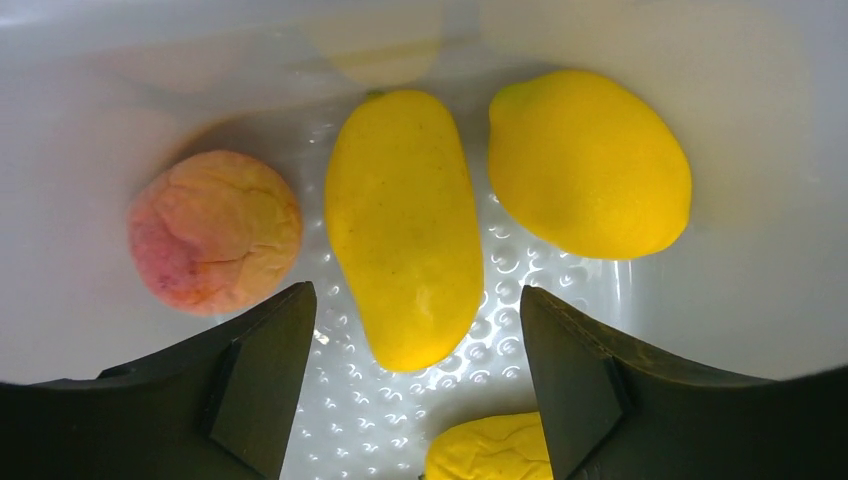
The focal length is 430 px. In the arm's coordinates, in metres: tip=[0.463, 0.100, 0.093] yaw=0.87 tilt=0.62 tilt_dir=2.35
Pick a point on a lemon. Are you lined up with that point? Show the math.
Lemon: at (591, 165)
Where the gripper would land if it went straight down: (412, 279)
Gap right in the image: about 0.060 m
Gap up in the image: about 0.043 m
Image right, in the arm's axes = (cos(yaw), sin(yaw)) = (cos(0.87), sin(0.87)) = (0.645, 0.764)
Image up, in the arm's axes = (-sin(yaw), cos(yaw)) = (-0.764, 0.645)
Move = gap right * image right + gap up * image up = 0.060 * (0.645, 0.764) + 0.043 * (-0.764, 0.645) = (0.006, 0.074) m
Goal = tip + move = (0.463, 0.100) + (0.006, 0.074) = (0.469, 0.174) m
Length of the move = sqrt(0.006^2 + 0.074^2) = 0.074 m
Lined up (within 0.02 m)? 0.074 >= 0.02, so no
